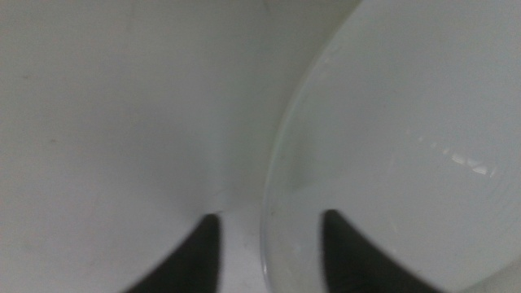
| side offset the white bowl at (x=407, y=146) (inches; positive means right) | 2.0 |
| gripper-frame vertical shift to the white bowl at (x=407, y=146) (inches; count down as positive) | -0.8 |
